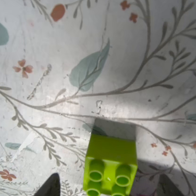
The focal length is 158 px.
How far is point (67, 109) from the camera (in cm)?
10.3
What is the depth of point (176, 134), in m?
0.104
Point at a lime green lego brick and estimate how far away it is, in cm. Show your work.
Location: (111, 166)
Opposite edges: (85, 160), (136, 172)
Span in pixels = sqrt((136 - 85)**2 + (172 - 160)**2) = 52 px
True span ~ 3.2 cm
Depth = focal length * true span / span in pixels = 158 * 3.2 / 52 = 9.7 cm
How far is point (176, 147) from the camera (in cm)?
10.9
